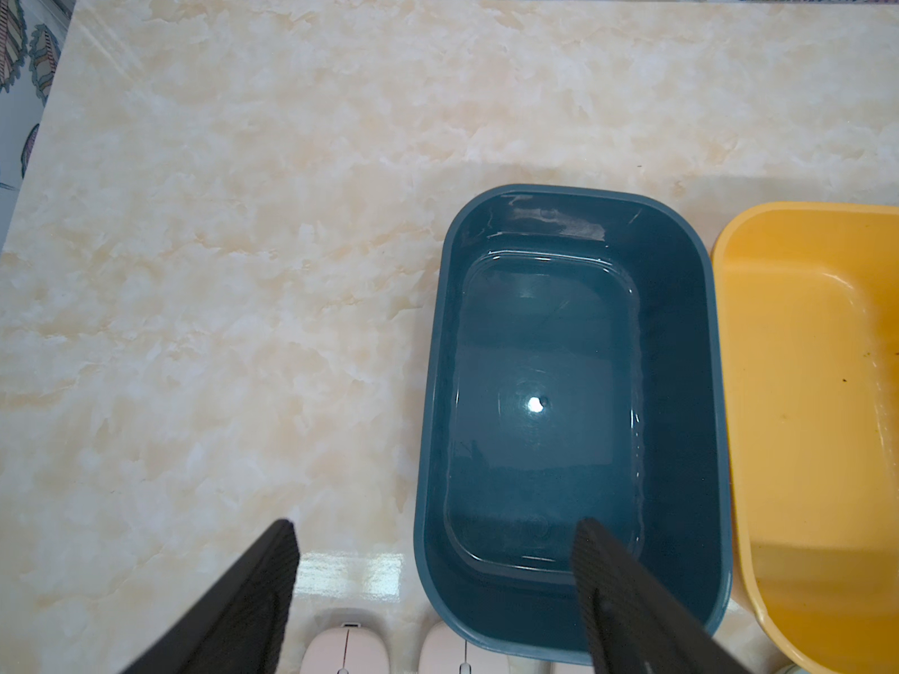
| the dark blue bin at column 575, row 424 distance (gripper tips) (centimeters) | 19.9 |
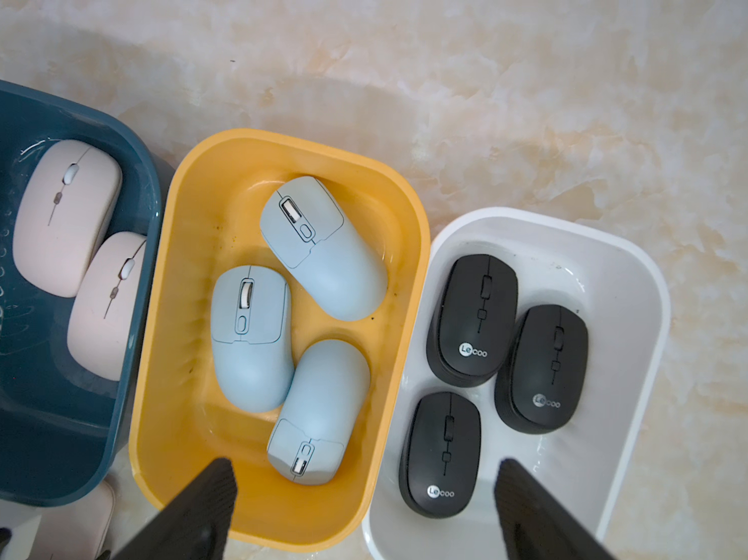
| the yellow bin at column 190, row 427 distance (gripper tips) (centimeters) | 23.6 |
